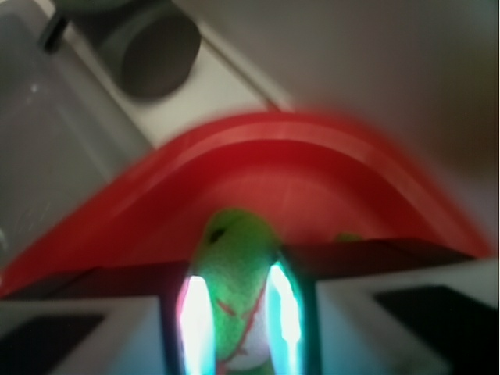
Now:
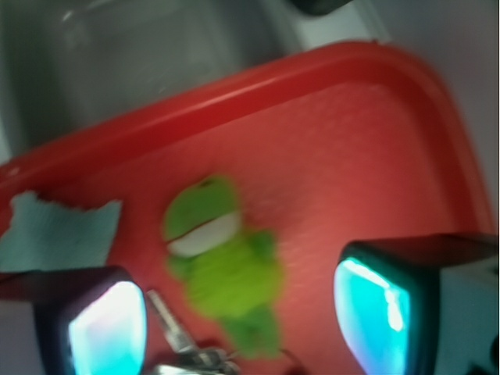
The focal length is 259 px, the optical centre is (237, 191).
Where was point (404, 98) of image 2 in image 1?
[336, 118]
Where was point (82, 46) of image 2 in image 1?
out of view
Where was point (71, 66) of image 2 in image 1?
out of view
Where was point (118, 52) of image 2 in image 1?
out of view
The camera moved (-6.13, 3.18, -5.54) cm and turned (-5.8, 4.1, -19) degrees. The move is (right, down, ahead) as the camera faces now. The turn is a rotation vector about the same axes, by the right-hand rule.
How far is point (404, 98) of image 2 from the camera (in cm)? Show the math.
Match in image 1: (336, 118)
Lens distortion: too large to triangulate
Depth by eye ≈ 14.4 cm
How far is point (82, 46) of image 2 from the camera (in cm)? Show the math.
Match in image 1: out of view, so can't triangulate
Depth by eye ≈ 14.3 cm
